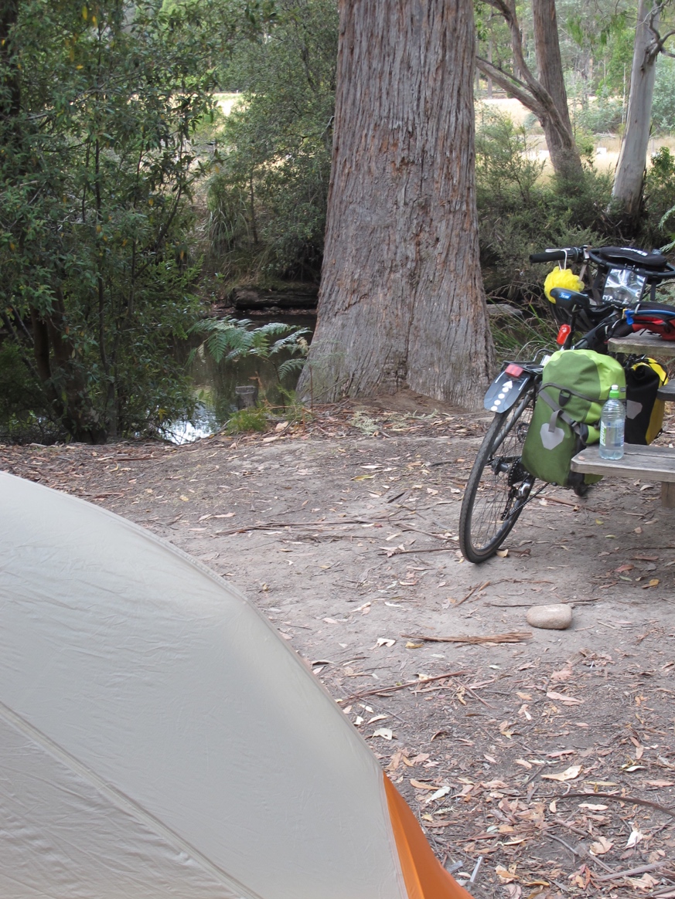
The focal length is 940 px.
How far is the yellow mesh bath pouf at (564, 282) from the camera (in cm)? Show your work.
Endpoints: (545, 296), (578, 275)
Real size: about 19.8 cm
Size in the image = sqrt((578 - 545)^2 + (296 - 275)^2) = 39 px
Distance from the camera = focal length * real size / size in the image = 940 * 19.8 / 39 = 477.2 cm
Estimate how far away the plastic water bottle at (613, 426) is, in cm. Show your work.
Endpoints: (614, 384), (610, 459)
Real size: about 33.4 cm
Size in the image = sqrt((614 - 610)^2 + (459 - 384)^2) = 75 px
Distance from the camera = focal length * real size / size in the image = 940 * 33.4 / 75 = 418.6 cm
